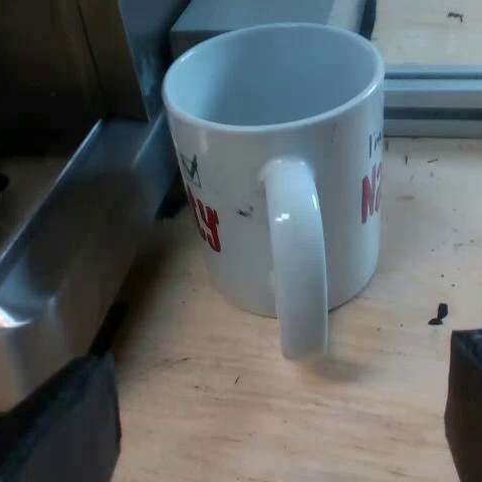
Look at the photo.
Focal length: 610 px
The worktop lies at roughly 22.4 centimeters from the camera.
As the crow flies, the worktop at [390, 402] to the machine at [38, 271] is 13.4 centimeters.
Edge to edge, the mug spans 7.5 centimeters.
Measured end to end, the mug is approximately 12.0 centimeters.
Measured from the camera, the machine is 21.7 centimeters away.
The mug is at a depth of 19.6 centimeters.
